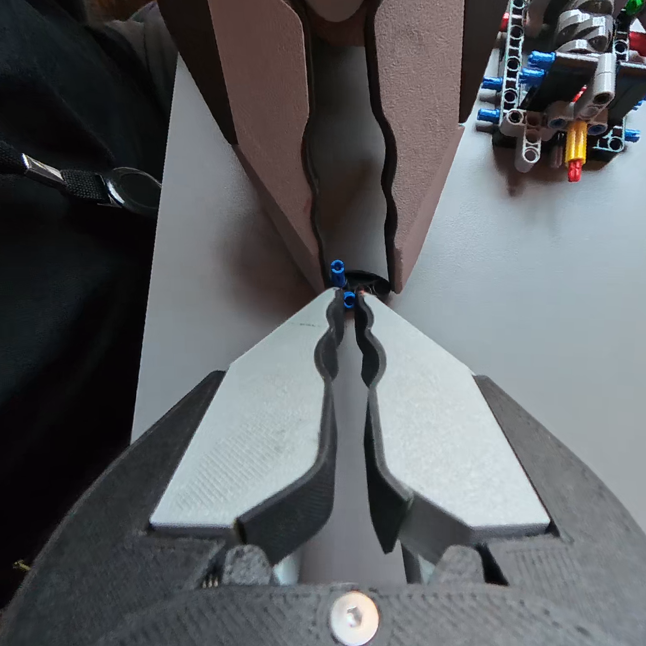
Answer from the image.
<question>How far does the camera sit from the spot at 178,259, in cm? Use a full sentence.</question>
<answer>From where the picture was taken, the spot at 178,259 is about 17.9 cm away.</answer>
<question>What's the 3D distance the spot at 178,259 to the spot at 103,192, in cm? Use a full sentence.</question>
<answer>A straight line from the spot at 178,259 to the spot at 103,192 would be 5.3 cm long.</answer>
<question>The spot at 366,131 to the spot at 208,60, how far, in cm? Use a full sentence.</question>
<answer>The estimated distance from the spot at 208,60 to the spot at 366,131 is 8.6 cm.</answer>
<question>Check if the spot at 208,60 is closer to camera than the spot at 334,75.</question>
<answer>yes</answer>
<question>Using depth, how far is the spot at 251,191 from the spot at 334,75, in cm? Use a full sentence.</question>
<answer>The segment joining the spot at 251,191 and the spot at 334,75 has a length of 6.9 cm.</answer>
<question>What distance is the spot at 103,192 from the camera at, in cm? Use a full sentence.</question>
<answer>From the viewpoint of this photo, the spot at 103,192 is 19.7 cm away.</answer>
